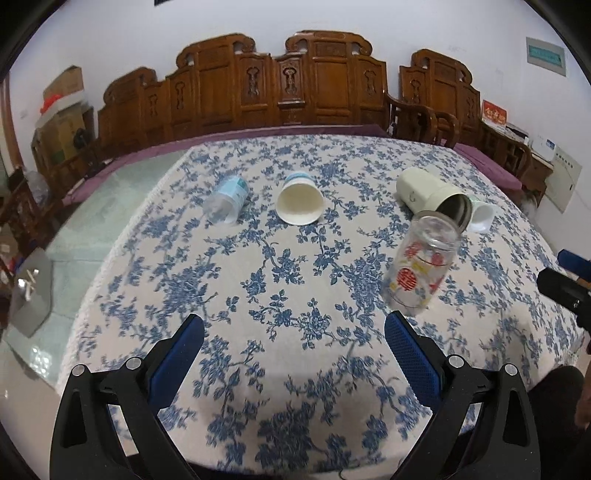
Need depth of the point at [359, 159] from the camera. (in millimetres) Just the number. 534
So how far away from us is the point at [150, 377] in this picture in millimetres? Just the number. 59
Distance from camera: which is greater, the point at [148, 233] or the point at [152, 127]? point at [152, 127]
